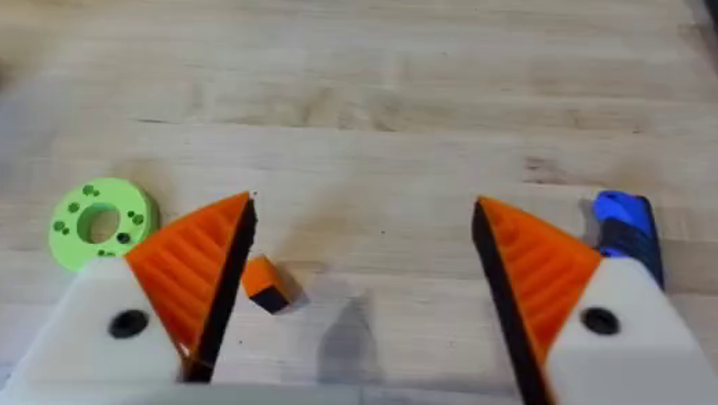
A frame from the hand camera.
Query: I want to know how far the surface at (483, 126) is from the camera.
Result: Looks like 473 mm.
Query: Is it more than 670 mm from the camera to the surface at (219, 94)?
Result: No.
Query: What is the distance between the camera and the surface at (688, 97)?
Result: Depth: 478 mm.
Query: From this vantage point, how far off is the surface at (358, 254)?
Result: 434 mm.
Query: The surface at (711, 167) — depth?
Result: 452 mm, roughly.
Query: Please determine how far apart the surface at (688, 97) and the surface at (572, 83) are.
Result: Looks like 106 mm.
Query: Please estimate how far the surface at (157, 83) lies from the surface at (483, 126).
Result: roughly 323 mm
